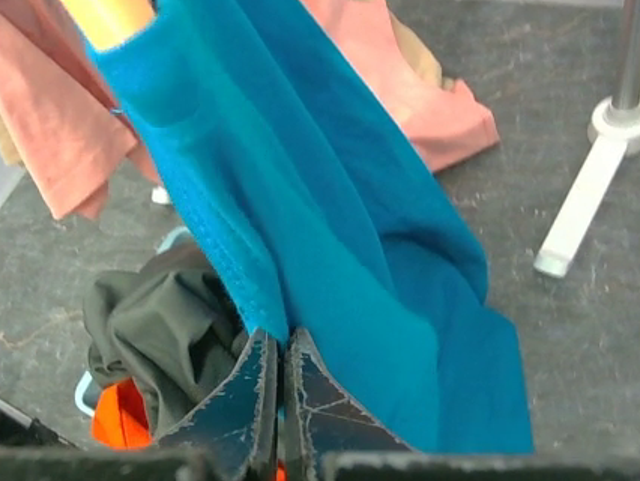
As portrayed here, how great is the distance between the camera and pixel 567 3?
0.73 metres

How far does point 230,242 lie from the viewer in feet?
0.45

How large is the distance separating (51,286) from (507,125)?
58.3cm

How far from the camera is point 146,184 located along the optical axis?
77.8 centimetres

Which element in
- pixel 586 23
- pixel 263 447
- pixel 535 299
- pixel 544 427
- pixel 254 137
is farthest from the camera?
pixel 586 23

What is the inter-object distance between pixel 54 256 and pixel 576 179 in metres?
0.63

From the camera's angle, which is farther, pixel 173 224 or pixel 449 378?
pixel 173 224

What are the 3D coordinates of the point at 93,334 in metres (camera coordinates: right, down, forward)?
(-0.206, 0.085, 0.519)

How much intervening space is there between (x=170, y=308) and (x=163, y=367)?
0.152 ft

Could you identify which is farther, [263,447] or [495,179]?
[495,179]

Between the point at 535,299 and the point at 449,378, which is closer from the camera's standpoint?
the point at 449,378

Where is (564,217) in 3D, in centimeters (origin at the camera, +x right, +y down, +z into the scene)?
(23.0, -2.1, 56.6)

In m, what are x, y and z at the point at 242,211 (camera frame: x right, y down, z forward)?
(-0.018, -0.007, 0.137)

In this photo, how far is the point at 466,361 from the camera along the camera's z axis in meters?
0.51

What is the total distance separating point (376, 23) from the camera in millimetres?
649

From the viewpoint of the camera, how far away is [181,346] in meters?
0.41

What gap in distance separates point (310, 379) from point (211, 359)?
1.081ft

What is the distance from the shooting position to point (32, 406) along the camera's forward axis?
0.65 meters

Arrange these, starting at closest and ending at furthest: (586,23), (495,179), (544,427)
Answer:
(544,427) < (495,179) < (586,23)

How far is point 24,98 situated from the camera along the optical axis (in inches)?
17.49

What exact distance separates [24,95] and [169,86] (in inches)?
15.10

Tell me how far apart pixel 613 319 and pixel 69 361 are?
573 mm

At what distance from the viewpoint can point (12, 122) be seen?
0.45 metres
